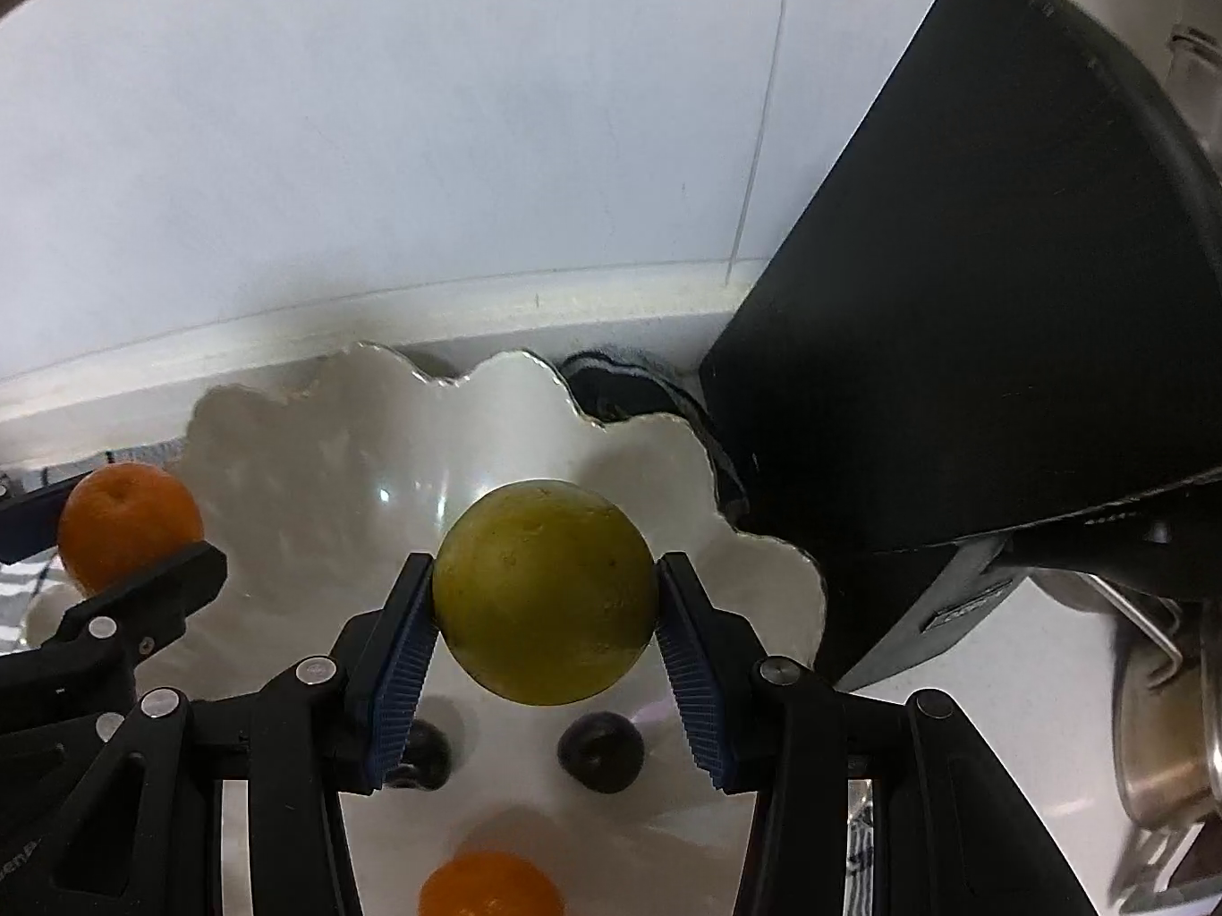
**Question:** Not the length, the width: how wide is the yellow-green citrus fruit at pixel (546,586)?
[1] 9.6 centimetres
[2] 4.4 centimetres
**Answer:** [2]

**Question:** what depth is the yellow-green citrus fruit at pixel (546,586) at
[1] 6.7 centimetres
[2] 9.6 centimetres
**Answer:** [2]

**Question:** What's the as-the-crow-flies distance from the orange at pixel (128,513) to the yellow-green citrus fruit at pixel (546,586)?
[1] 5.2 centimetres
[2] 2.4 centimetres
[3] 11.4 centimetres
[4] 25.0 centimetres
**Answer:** [3]

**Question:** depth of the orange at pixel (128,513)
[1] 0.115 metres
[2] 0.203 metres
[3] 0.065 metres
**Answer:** [1]

